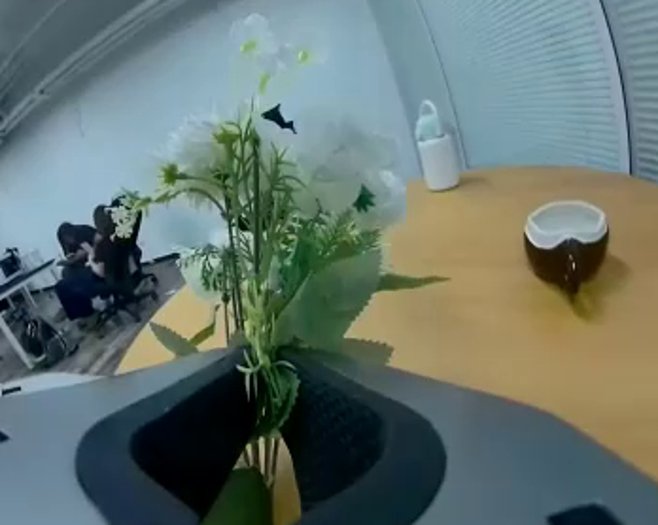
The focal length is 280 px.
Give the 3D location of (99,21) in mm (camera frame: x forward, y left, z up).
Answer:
(1938, 2672, 2840)

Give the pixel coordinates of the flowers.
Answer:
[271,206]

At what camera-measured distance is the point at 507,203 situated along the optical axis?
51.6cm

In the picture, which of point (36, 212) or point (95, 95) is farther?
point (36, 212)

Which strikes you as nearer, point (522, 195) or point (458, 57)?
point (522, 195)

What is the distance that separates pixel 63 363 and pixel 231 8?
145.76 inches

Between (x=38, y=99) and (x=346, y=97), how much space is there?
3766 millimetres

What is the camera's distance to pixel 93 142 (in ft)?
8.70

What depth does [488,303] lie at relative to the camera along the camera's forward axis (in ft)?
1.05

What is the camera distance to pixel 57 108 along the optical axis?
2.41m

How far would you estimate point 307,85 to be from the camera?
2.41 metres

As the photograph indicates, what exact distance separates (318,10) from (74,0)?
8.868 feet

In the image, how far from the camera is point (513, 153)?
104.4 centimetres

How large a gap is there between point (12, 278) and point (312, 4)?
150.40 inches

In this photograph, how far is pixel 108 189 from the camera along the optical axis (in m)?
2.92

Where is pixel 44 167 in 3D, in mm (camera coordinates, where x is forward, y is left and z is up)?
(2744, 4135, 1255)

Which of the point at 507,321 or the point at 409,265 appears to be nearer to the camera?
the point at 507,321

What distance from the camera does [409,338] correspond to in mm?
318
